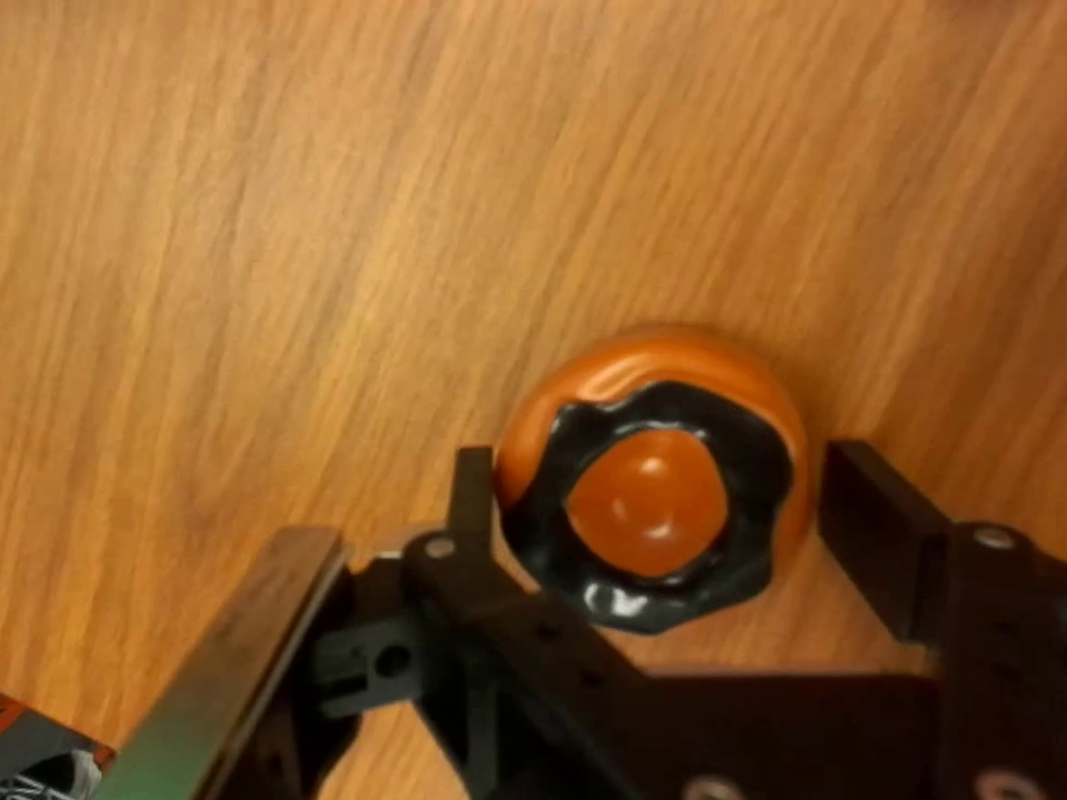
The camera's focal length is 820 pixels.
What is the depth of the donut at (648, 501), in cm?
15.4
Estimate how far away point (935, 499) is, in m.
0.167
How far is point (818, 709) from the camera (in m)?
0.092
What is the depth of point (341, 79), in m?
0.171
